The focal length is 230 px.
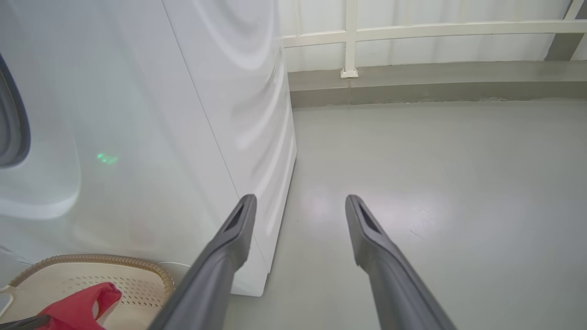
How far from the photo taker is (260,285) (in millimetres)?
384

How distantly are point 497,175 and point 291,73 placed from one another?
891 mm

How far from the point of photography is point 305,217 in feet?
1.756

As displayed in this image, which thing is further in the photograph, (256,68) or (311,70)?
(311,70)

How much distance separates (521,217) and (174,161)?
65.1cm

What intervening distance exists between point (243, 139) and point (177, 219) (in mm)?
130

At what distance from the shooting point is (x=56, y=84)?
154mm

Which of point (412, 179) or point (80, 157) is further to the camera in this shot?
point (412, 179)

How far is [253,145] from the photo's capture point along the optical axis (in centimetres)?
34.6

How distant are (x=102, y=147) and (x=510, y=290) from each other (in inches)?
23.55

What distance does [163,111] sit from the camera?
16.6cm

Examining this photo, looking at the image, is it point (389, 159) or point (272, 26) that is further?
point (389, 159)

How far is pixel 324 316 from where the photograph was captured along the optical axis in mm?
378

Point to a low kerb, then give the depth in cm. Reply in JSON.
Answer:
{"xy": [412, 87], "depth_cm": 85.0}

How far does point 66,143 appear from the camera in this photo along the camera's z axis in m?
0.219

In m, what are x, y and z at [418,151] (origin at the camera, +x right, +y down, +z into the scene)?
(0.378, -0.096, 0.661)

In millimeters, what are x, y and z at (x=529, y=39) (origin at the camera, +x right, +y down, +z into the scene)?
(1033, -623, 895)

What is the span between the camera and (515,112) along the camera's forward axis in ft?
2.447
